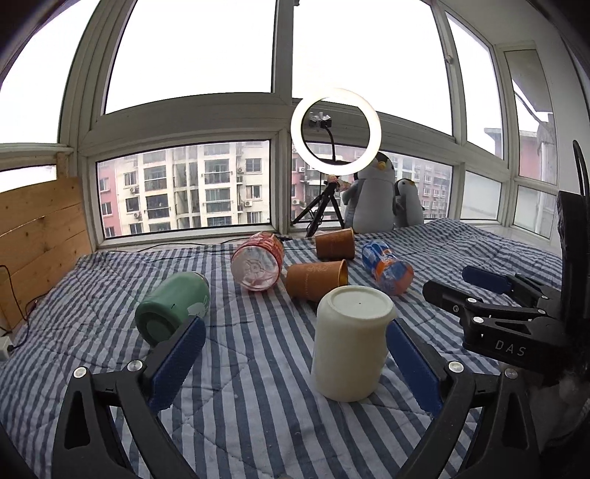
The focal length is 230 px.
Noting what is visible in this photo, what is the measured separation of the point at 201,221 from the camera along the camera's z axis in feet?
2.277

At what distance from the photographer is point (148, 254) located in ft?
1.629

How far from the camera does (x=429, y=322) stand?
280 mm

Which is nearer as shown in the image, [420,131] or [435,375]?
[435,375]

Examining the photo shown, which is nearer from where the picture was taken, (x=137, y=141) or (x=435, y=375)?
(x=435, y=375)

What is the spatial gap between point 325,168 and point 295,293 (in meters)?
0.407

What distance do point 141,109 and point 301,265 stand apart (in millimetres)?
661

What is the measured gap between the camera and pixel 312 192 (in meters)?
0.755

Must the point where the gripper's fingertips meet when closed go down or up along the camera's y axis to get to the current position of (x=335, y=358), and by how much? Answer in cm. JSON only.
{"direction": "down", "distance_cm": 5.1}

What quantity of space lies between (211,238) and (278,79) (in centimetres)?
54.0

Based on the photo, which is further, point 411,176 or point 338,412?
point 411,176

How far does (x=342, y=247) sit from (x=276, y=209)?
309 mm

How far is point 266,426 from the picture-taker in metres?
0.148

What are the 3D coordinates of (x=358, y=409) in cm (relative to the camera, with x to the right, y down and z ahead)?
(5.6, 14.5, 16.4)

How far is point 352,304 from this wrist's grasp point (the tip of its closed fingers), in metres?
0.067

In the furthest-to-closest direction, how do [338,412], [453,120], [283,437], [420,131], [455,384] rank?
[453,120]
[420,131]
[338,412]
[283,437]
[455,384]

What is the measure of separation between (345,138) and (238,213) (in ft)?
1.386

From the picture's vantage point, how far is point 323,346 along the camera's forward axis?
172 mm

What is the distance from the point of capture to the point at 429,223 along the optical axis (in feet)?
2.375

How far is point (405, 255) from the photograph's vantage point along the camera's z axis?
0.521 meters

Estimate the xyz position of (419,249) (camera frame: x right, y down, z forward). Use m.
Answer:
(0.340, -0.005, 0.565)

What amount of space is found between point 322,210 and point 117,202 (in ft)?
2.264

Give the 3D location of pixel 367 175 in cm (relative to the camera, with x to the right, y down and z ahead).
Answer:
(23.0, -24.6, 67.9)

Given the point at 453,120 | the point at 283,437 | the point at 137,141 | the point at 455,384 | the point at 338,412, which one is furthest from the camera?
the point at 453,120

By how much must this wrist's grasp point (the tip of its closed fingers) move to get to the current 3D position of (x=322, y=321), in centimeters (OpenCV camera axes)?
(2.1, 2.0, 4.2)

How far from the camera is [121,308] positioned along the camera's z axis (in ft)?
0.931

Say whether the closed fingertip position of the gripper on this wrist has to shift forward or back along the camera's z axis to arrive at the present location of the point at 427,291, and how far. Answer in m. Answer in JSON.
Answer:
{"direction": "forward", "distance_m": 0.029}
